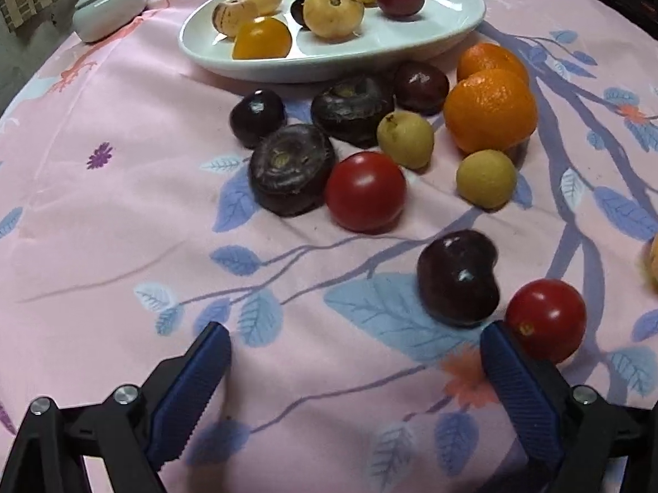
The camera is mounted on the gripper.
Quick check: the dark plum seen at x=459, y=292 wider than 5 centimetres?
No.
Work out whether the dark plum seen at x=459, y=292 or the white plate is the more distant one.
The white plate.
